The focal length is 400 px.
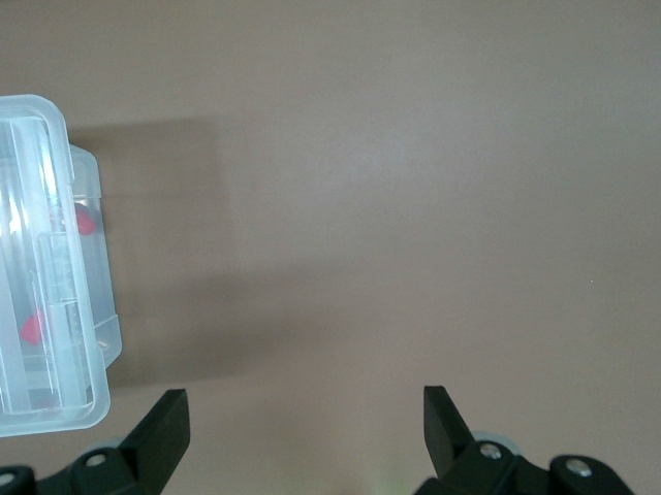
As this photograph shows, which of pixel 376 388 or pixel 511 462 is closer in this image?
pixel 511 462

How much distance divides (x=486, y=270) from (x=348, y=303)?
9.12 inches

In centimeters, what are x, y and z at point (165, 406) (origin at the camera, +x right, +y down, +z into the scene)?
(-5.6, 5.3, 13.3)

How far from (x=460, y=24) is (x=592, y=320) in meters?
0.524

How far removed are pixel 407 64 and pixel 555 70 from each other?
0.760 feet

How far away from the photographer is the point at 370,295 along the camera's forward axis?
65.0 cm

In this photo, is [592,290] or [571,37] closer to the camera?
[571,37]

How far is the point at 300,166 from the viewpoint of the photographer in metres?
0.626

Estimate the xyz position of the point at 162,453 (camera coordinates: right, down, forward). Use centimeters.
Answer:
(-5.7, 6.8, 13.2)

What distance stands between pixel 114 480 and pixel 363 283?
56.0 centimetres

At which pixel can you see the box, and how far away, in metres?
[88,398], 0.499 metres

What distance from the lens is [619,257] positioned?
25.62 inches

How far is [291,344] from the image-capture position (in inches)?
25.86

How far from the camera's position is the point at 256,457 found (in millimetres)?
678

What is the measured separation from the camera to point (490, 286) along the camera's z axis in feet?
2.139

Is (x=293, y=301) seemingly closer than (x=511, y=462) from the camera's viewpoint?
No

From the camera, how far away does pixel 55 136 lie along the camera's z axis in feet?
1.387

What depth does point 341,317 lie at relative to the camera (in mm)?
653
